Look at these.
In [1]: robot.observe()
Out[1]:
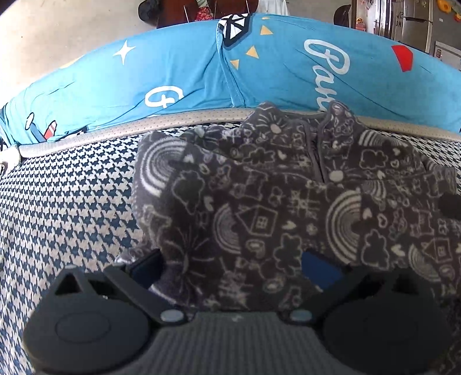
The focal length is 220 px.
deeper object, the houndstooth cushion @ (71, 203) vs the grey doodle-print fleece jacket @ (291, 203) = houndstooth cushion
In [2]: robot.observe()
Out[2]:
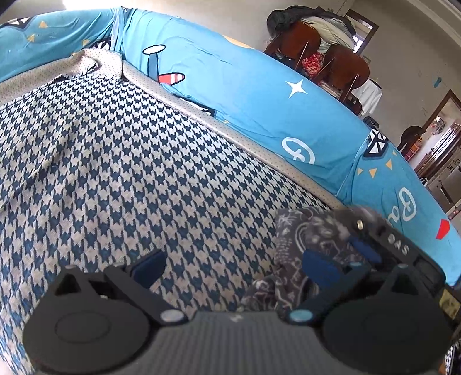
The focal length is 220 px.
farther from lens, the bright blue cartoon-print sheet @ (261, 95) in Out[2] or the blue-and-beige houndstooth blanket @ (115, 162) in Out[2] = bright blue cartoon-print sheet
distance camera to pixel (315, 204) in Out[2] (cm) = 40.9
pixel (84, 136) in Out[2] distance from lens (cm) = 28.6
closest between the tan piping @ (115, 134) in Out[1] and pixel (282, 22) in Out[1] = pixel (282, 22) in Out[1]
